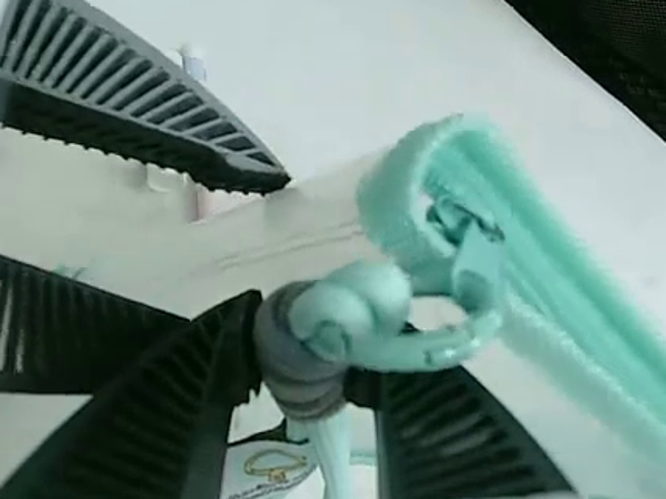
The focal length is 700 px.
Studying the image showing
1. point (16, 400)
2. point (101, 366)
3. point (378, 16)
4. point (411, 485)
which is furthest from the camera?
point (378, 16)

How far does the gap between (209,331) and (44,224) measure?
0.23m

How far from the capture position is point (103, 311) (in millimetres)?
135

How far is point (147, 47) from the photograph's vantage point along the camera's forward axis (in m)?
0.14

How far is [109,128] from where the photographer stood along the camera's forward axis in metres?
0.14

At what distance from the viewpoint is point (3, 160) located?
320 millimetres

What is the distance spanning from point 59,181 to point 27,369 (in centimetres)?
22.1

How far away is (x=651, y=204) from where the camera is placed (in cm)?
45.8

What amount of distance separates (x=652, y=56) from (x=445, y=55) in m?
0.28

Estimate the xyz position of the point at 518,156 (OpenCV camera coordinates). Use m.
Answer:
(0.116, -0.058, 0.437)

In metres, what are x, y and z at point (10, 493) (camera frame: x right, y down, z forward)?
(-0.038, 0.029, 0.085)

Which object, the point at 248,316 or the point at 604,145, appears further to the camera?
the point at 604,145

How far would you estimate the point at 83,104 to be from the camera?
133 mm

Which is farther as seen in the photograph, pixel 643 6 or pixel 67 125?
pixel 643 6

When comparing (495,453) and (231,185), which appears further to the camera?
(231,185)

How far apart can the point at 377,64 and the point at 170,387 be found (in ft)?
1.17

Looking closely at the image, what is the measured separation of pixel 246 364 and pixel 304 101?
29.8 cm

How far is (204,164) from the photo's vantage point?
0.15 metres

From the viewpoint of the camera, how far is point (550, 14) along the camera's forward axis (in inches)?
25.94

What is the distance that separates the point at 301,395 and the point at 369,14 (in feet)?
1.21

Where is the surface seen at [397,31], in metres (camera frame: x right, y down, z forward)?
(0.042, -0.141, 0.447)

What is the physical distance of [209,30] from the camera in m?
0.40

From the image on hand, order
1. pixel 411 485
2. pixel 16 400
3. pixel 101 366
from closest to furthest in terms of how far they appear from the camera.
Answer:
pixel 411 485 < pixel 101 366 < pixel 16 400
